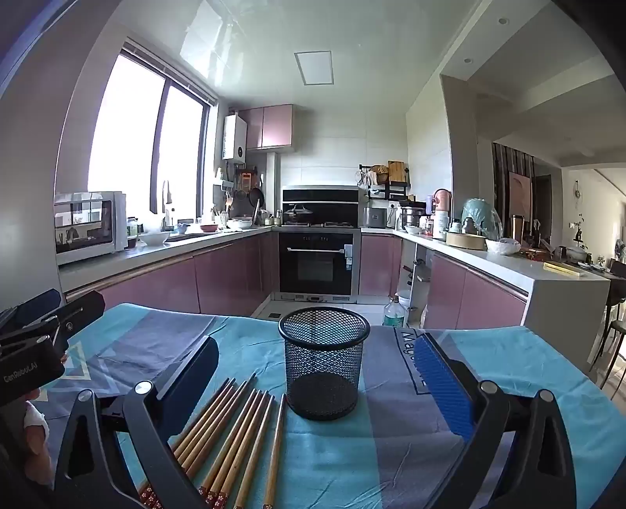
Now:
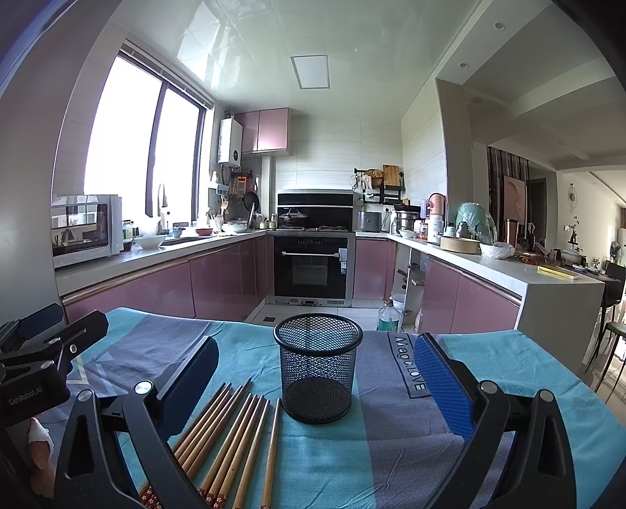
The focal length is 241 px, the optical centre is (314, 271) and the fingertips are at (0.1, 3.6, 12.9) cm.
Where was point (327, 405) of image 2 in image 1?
[333, 401]
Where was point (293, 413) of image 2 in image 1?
[298, 409]
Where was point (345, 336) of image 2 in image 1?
[351, 331]
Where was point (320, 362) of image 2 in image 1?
[326, 357]
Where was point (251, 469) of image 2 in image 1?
[254, 467]
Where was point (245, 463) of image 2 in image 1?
[247, 461]
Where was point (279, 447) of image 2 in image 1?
[283, 444]
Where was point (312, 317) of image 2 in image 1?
[318, 311]
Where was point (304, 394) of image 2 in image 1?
[309, 390]
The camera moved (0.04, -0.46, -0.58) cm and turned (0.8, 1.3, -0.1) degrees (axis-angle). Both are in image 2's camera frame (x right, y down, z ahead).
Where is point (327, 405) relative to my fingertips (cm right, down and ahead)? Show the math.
Same point in image 1: (333, 401)
Lens distortion: too large to triangulate
Depth: about 21.7 cm
Right of the camera: about 1.3 cm
Down from the camera: about 13.6 cm
Offset = (right, down, depth) - fingertips = (1.3, 13.6, 21.7) - (0.1, 3.6, 12.9) = (1.2, 10.0, 8.8) cm
Between the fingers? no
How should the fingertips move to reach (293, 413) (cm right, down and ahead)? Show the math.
Same point in image 1: (298, 409)
Lens distortion: too large to triangulate
Depth: about 22.6 cm
Right of the camera: about -2.3 cm
Down from the camera: about 15.3 cm
Offset = (right, down, depth) - fingertips = (-2.3, 15.3, 22.6) - (0.1, 3.6, 12.9) = (-2.4, 11.7, 9.7) cm
Between the fingers? no
